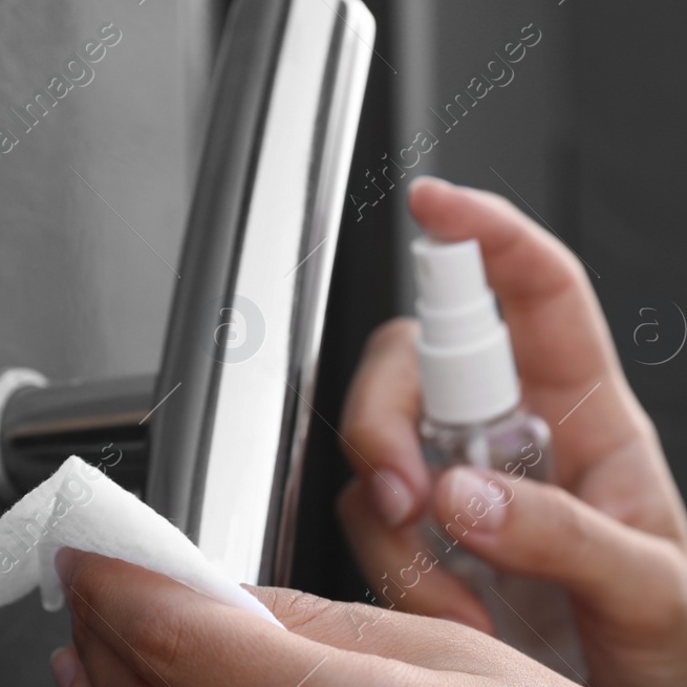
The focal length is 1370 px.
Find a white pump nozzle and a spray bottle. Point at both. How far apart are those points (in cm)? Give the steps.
White pump nozzle: at (460, 336), depth ≈ 34.5 cm
Spray bottle: at (484, 442), depth ≈ 36.7 cm
Gap across the image ≈ 2.6 cm
Depth gap = 36.7 - 34.5 = 2.2 cm
Distance = √(gap across the image² + depth gap²) = √(2.6² + 2.2²) = 3.4 cm
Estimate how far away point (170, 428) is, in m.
0.26
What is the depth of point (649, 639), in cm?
41.8
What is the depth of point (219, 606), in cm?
23.3
